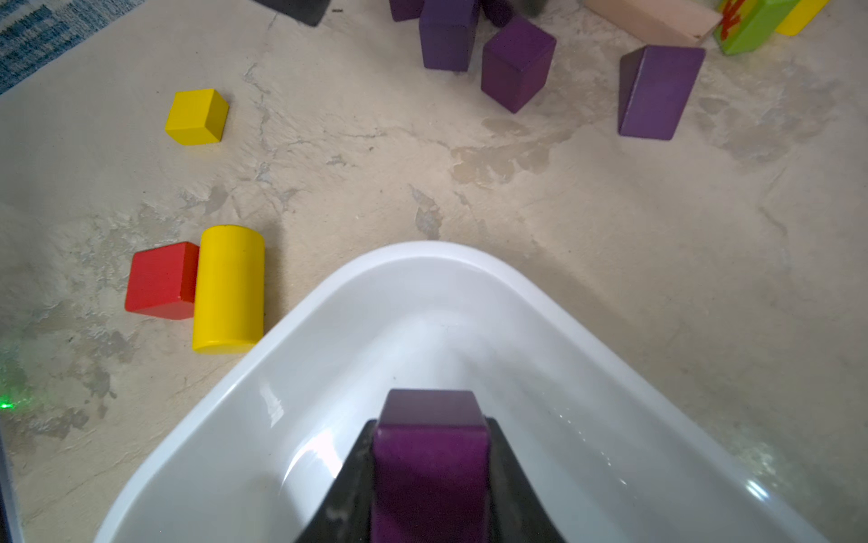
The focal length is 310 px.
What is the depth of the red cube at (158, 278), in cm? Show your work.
Actual size ≈ 3.3 cm
Endpoints: (129, 276), (196, 282)
Size in the image = √((196 - 129)² + (282 - 276)²) = 67 px
Distance = focal length · actual size / size in the image = 310 · 3.3 / 67 = 15.3 cm
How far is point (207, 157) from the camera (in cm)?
20.9
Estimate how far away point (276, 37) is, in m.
0.235
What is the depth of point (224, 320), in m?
0.144
